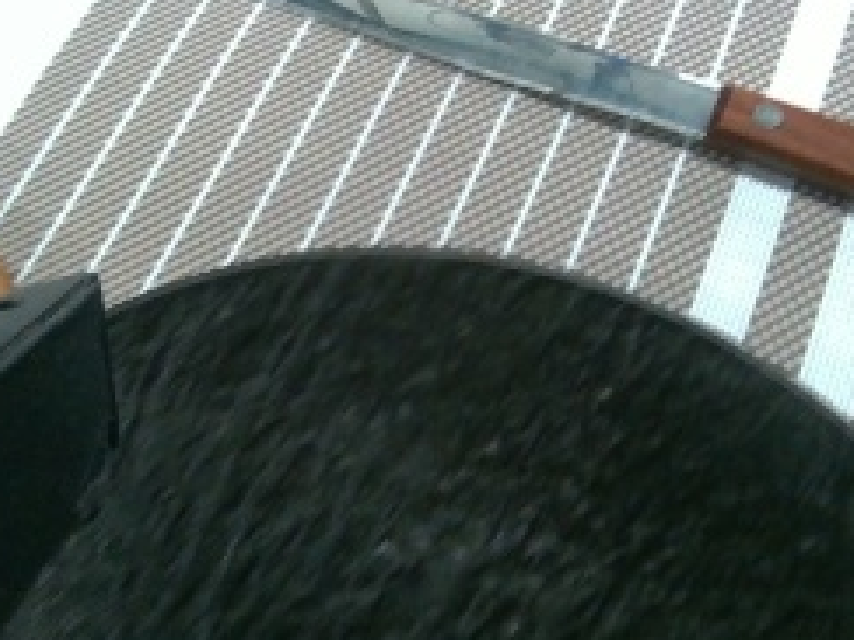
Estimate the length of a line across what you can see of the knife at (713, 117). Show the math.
Physical size ≈ 1.2 cm
Opposite edges: (706, 140), (725, 84)
Apparent size = √((725 − 706)² + (140 − 84)²) = 59 px
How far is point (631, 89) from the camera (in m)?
0.165
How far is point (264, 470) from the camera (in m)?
0.125
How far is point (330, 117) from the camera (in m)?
0.167
